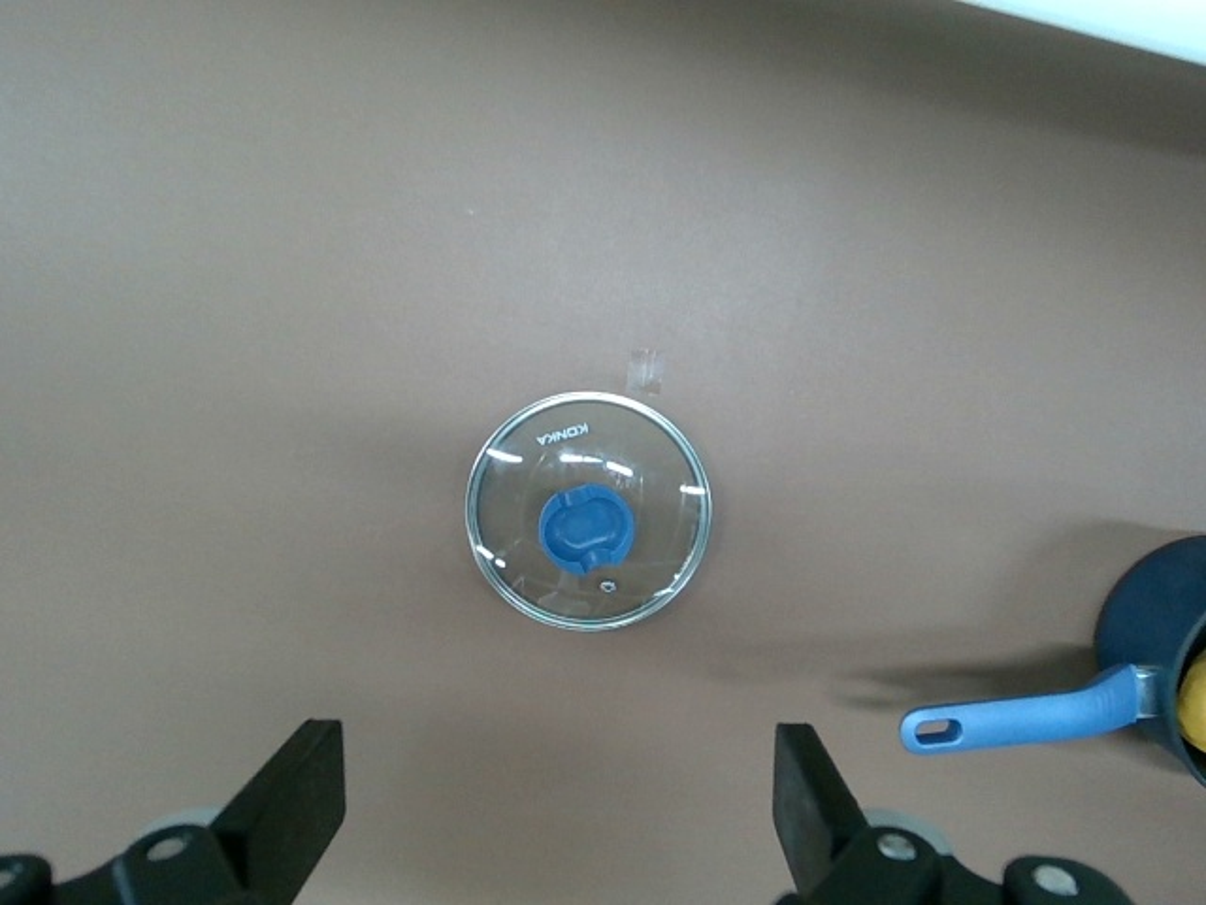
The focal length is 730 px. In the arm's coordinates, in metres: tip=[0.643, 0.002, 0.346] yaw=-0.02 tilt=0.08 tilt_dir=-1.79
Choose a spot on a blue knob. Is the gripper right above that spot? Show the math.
Blue knob: pixel (588, 523)
Going straight down, the gripper lands at: (602, 467)
Offset right in the picture ≈ -0.007 m
Offset up in the picture ≈ -0.027 m
Picture right, in the arm's axes = (cos(yaw), sin(yaw)) = (cos(-0.02), sin(-0.02)) = (1.000, -0.020)
Picture up, in the arm's axes = (-sin(yaw), cos(yaw)) = (0.020, 1.000)
Move = offset right × picture right + offset up × picture up = -0.007 × (1.000, -0.020) + (-0.027) × (0.020, 1.000) = (-0.008, -0.027) m
Goal = tip + move = (0.643, 0.002) + (-0.008, -0.027) = (0.635, -0.025) m
Length of the move = √((-0.008)² + (-0.027)²) = 0.028 m
Lined up (within 0.02 m)? 0.028 ≥ 0.02, so no
